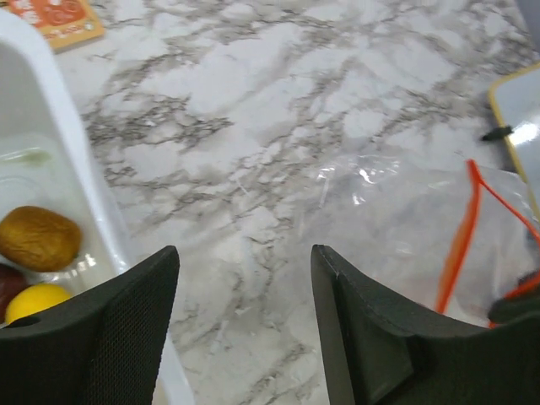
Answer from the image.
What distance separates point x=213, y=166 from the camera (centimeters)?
40.4 cm.
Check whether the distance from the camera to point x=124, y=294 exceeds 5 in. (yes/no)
No.
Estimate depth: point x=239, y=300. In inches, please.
That's 15.1 in.
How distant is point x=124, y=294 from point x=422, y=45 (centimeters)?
It comes to 57.5 cm.
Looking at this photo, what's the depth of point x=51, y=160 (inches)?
Depth: 13.8 in.
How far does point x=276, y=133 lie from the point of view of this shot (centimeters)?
Close to 43.6 cm.
